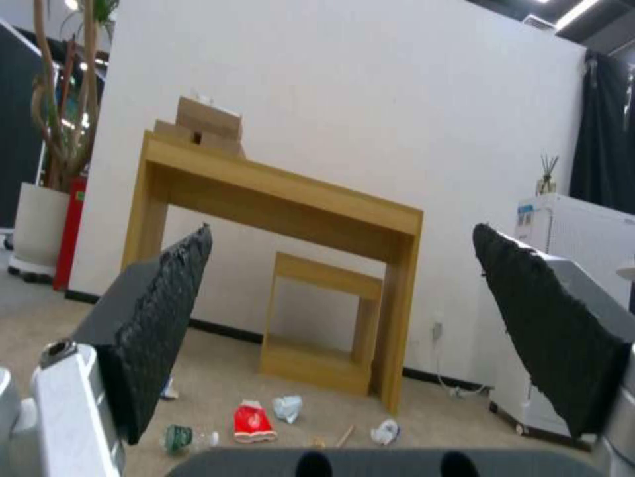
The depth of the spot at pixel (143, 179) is 4.7 ft.
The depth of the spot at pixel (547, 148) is 7.8 ft.
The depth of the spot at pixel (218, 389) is 4.4 ft.
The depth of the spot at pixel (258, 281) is 6.9 ft.
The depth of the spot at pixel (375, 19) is 7.3 ft.
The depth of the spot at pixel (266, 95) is 7.0 ft.
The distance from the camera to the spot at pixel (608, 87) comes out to 7.9 ft.
